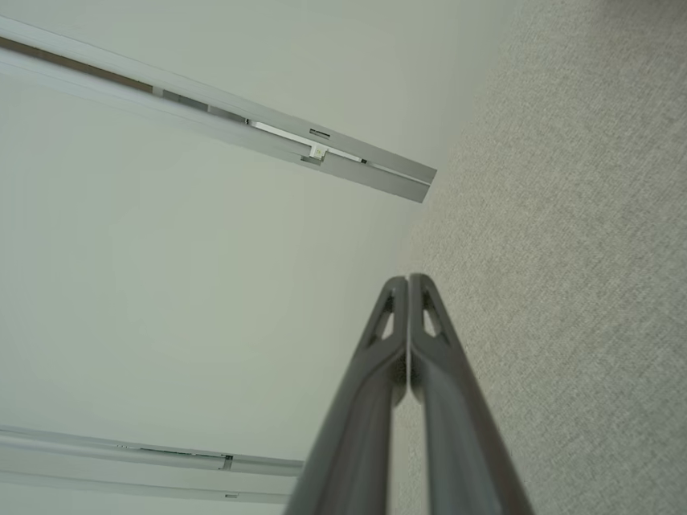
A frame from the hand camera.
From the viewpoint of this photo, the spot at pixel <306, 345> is 0.991 meters away.
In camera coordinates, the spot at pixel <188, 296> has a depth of 0.905 meters.
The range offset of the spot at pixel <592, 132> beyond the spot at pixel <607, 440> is 0.044 meters.
